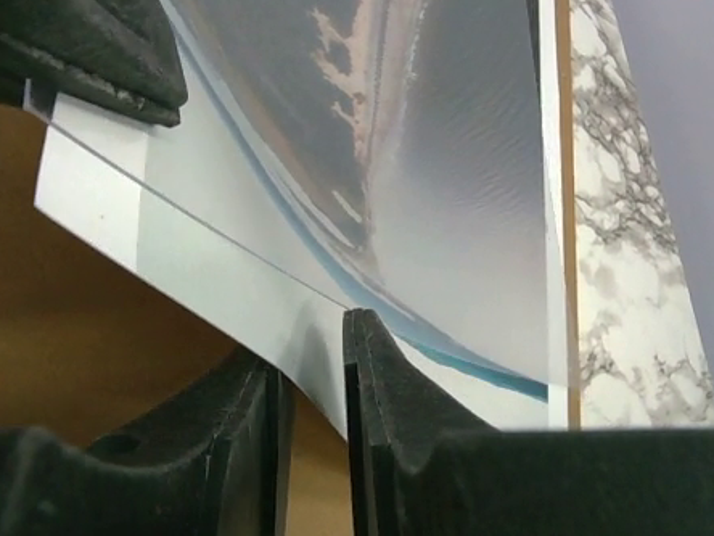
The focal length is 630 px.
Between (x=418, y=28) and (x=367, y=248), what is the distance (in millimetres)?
126

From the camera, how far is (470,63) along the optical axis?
1.076ft

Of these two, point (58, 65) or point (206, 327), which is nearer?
point (58, 65)

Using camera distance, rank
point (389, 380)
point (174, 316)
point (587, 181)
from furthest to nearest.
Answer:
1. point (587, 181)
2. point (174, 316)
3. point (389, 380)

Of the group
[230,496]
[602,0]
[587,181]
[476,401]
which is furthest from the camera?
[602,0]

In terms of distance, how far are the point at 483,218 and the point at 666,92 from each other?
29.9cm

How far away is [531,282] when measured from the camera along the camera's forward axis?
32.5cm

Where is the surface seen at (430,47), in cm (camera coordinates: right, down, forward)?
(3.6, -10.8, 30.6)

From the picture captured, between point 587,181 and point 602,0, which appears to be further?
point 602,0

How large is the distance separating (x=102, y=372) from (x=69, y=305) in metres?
0.019

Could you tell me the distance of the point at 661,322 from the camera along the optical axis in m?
0.432

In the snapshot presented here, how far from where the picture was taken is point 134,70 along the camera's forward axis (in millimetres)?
90

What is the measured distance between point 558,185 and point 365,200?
16.7cm

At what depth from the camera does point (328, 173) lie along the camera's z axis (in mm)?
235

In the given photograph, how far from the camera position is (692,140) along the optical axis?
19.48 inches

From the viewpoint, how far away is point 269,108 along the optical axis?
21.9cm

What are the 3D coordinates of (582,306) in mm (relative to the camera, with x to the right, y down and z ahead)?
(127, 22, 359)

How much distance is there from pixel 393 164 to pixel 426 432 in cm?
19.7

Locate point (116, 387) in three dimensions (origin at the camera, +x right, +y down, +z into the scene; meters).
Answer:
(-0.064, 0.031, 0.166)

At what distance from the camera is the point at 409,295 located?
256 mm

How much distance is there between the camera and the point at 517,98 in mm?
355

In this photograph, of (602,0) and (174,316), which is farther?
(602,0)
